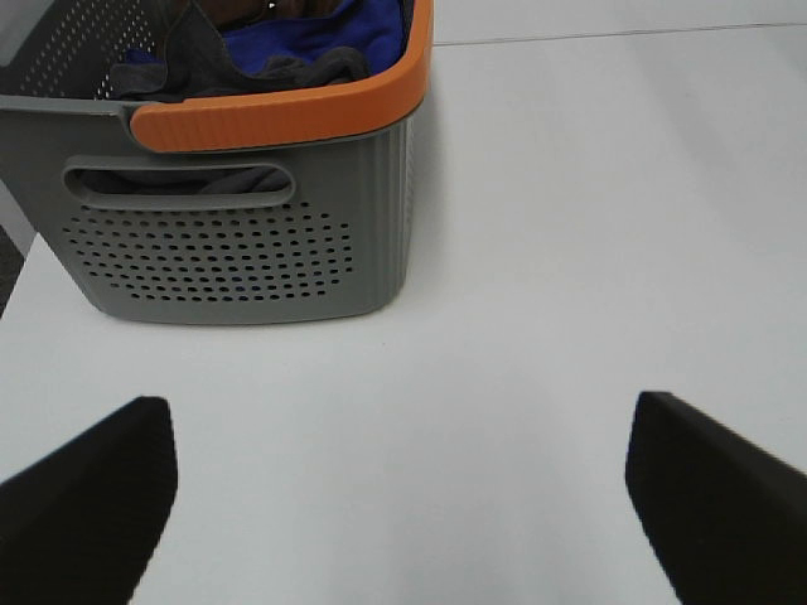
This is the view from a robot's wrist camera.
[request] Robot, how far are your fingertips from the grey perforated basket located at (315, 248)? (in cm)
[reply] Roughly 26.9 cm
